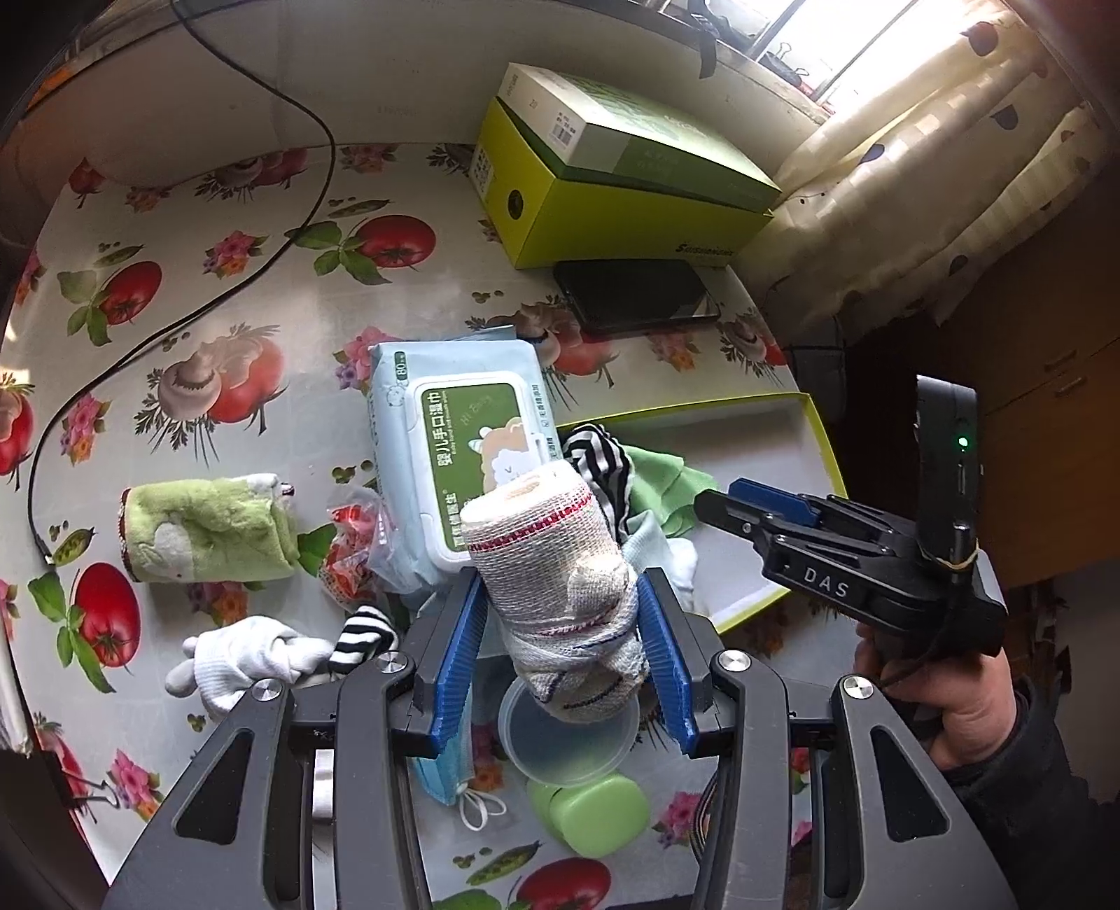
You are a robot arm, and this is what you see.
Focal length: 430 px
Width-wise, the rolled rag comes in at 3.9 centimeters.
Measured point to point, the rolled rag at (x=560, y=573) and the small green case at (x=596, y=812) are 15.9 centimeters apart.
